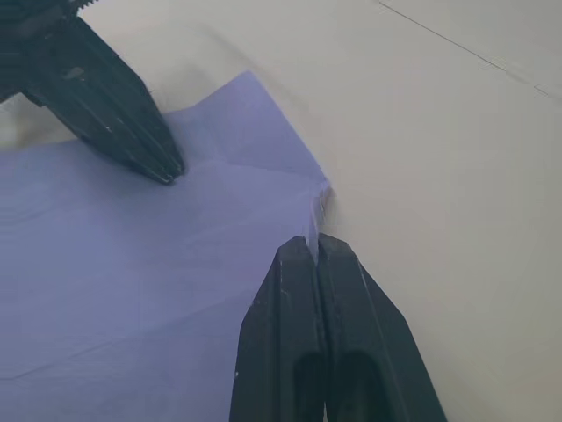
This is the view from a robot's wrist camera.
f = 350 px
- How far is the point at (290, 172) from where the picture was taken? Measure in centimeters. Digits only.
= 13.0
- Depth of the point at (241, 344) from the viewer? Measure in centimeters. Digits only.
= 6.2
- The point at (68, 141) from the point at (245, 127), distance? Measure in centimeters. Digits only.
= 7.5
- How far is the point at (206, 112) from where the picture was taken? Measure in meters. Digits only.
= 0.157
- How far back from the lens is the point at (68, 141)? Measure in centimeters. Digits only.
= 14.4
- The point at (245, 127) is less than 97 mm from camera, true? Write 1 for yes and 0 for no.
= 0
